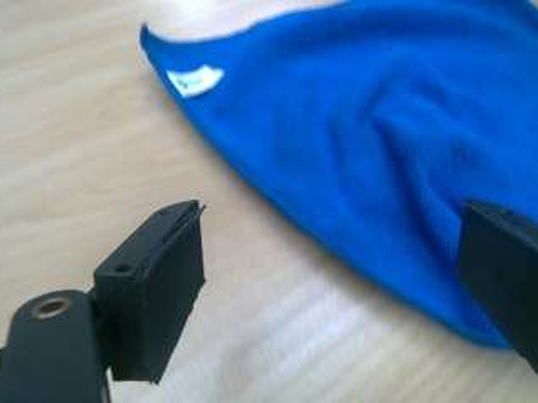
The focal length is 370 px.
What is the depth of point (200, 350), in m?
0.144
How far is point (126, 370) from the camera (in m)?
0.069
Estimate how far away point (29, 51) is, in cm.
24.9
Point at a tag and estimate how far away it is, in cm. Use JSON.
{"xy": [195, 81], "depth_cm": 22.7}
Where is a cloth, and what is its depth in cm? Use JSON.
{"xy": [406, 143], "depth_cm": 19.1}
